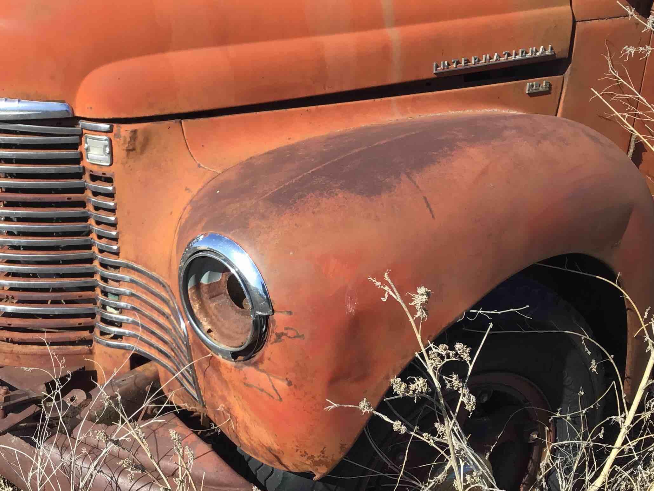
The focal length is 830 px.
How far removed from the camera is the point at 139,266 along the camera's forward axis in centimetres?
209

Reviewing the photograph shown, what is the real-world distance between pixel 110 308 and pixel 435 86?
115 centimetres

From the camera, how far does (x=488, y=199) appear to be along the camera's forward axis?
1.92 m

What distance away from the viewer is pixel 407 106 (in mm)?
2437

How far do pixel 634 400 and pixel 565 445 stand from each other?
234mm

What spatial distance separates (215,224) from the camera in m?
1.83

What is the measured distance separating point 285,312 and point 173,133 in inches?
26.5

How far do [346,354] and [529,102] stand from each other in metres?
1.26

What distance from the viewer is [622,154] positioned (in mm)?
2269

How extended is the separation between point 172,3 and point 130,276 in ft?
2.38

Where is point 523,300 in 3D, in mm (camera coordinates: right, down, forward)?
(500, 142, 2157)

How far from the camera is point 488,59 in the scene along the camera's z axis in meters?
2.52

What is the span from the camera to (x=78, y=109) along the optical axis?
6.75 feet

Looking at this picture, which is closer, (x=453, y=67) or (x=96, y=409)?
(x=96, y=409)

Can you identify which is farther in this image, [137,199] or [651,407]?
[651,407]

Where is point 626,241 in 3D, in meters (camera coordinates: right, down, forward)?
(0.76, -0.01, 2.19)

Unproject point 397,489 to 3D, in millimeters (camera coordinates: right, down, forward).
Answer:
(183, 642, 2186)

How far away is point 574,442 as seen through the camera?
2308 mm

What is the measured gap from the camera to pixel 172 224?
2.06 m

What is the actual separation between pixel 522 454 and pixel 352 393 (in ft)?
3.04
